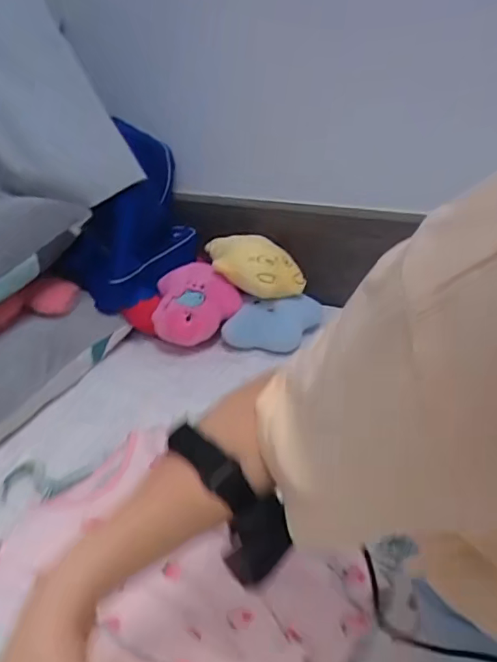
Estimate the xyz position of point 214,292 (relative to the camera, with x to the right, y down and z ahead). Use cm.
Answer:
(-7.1, -8.0, 106.1)

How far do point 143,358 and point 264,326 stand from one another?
0.261m

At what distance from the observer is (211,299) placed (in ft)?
3.467

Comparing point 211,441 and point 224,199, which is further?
point 224,199

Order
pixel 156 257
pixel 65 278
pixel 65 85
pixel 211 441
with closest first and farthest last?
pixel 211 441 → pixel 65 85 → pixel 65 278 → pixel 156 257

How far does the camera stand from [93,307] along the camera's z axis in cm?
104.4

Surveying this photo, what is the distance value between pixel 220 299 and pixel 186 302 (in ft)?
0.232

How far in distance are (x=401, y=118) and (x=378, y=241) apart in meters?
0.263

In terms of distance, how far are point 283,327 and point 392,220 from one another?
1.014 feet

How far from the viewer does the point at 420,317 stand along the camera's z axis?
184 mm

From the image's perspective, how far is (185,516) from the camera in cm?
34.4

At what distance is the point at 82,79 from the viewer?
89.1 centimetres

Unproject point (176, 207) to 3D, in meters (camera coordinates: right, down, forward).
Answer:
(-0.163, -0.279, 1.158)

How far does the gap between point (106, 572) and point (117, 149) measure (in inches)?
32.10

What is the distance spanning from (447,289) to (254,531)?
25.0 cm

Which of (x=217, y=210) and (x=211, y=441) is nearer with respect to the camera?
(x=211, y=441)

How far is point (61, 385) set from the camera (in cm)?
98.7

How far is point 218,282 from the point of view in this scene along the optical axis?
3.476 ft

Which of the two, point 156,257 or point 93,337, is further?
point 156,257

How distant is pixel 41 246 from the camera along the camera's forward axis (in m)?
0.877

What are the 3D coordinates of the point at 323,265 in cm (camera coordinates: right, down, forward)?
(15.8, -13.7, 107.3)

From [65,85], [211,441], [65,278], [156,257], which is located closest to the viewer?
[211,441]

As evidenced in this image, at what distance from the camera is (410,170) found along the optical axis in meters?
1.062
